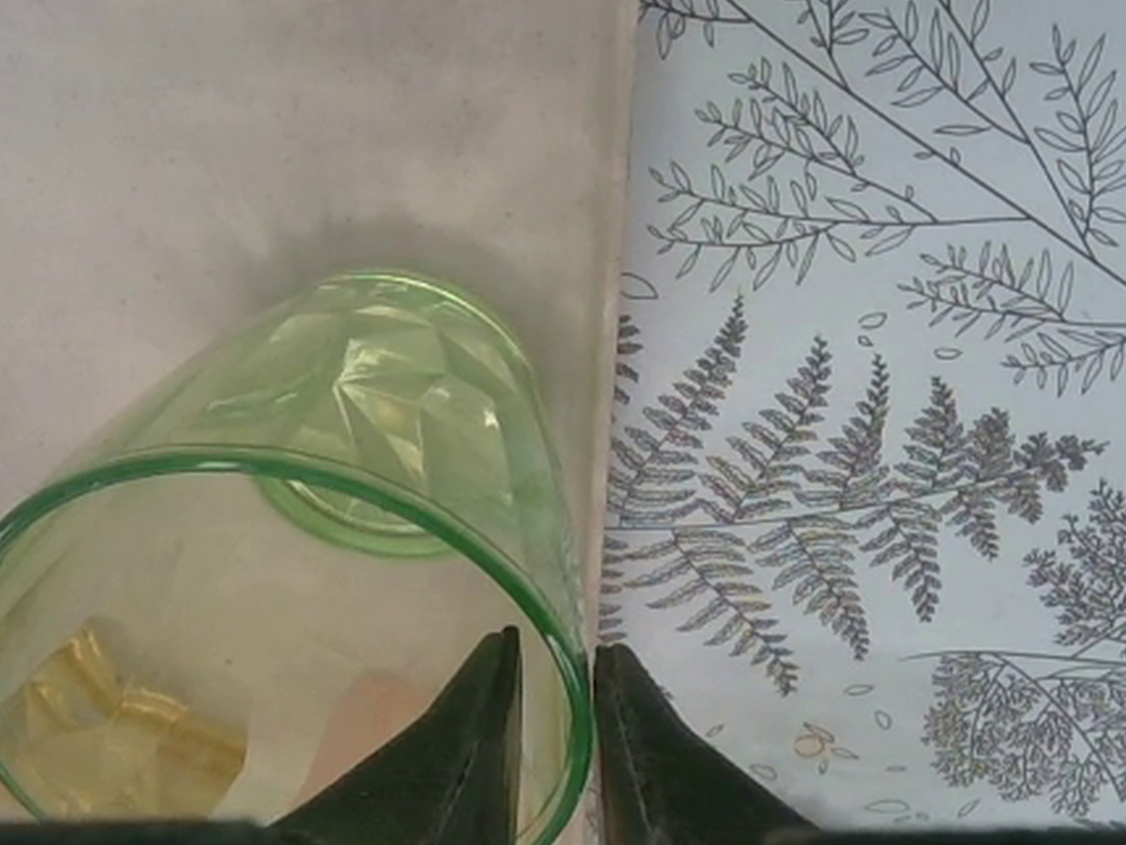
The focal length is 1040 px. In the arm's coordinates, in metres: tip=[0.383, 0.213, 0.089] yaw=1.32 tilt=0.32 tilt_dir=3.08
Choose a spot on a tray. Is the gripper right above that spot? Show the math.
Tray: pixel (119, 140)
Spot straight below the gripper: (583, 438)
Offset right in the picture ≈ -0.084 m
Offset up in the picture ≈ 0.057 m
Picture right, in the arm's axes = (cos(yaw), sin(yaw)) = (cos(1.32), sin(1.32)) = (0.248, 0.969)
Picture up, in the arm's axes = (-sin(yaw), cos(yaw)) = (-0.969, 0.248)
Move = offset right × picture right + offset up × picture up = -0.084 × (0.248, 0.969) + 0.057 × (-0.969, 0.248) = (-0.076, -0.067) m
Goal = tip + move = (0.383, 0.213) + (-0.076, -0.067) = (0.307, 0.146) m
Length of the move = √((-0.076)² + (-0.067)²) = 0.101 m
Lined up (within 0.02 m)? 0.101 ≥ 0.02, so no
